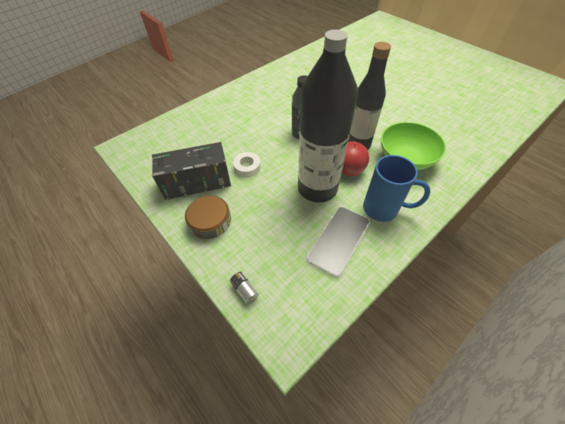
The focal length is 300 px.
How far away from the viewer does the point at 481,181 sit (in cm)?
65.4

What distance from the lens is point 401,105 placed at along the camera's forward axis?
814 millimetres

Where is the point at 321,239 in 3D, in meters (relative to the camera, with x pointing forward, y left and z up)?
(0.567, -0.074, -0.051)

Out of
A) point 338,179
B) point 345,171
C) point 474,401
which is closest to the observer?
point 338,179

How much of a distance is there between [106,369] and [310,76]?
1.353 meters

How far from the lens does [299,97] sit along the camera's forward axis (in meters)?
0.657

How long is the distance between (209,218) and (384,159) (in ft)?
1.122

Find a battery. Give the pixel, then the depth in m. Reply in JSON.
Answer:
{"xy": [244, 287], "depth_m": 0.495}

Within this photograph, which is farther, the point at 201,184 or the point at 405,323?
the point at 405,323

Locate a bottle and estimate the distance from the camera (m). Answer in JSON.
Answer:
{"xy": [325, 120], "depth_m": 0.460}

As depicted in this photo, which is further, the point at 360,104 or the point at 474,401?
the point at 474,401

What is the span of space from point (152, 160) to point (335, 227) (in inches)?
15.18

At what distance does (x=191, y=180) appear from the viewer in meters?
0.613

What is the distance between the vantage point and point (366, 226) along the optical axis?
582 mm

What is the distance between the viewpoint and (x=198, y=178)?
2.011 feet

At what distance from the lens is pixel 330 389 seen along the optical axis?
1.152 m

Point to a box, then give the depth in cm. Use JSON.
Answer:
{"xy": [191, 170], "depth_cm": 59.1}

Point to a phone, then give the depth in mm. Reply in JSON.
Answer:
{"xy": [337, 242], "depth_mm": 563}

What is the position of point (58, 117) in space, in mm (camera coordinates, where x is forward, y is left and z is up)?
(2158, 1607, 678)

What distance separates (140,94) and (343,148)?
7.526ft

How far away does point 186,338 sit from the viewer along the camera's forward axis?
1.267 m
